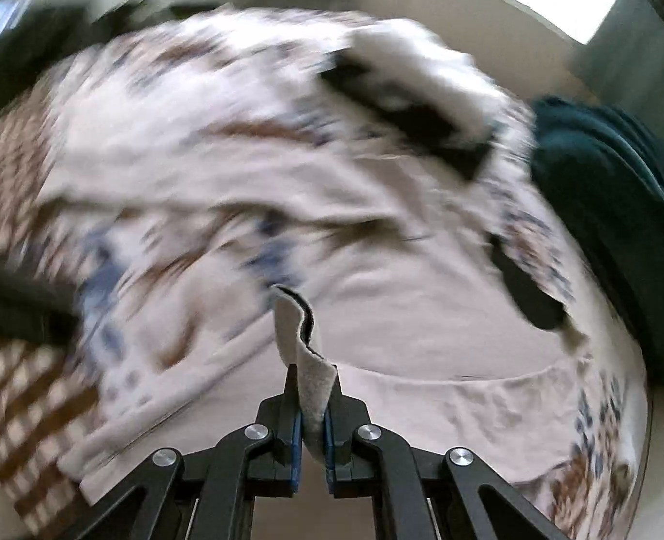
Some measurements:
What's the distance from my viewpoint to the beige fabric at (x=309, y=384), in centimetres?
8.1
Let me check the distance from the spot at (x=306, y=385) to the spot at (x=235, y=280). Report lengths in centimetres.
11.9
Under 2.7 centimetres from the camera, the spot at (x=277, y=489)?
Nope
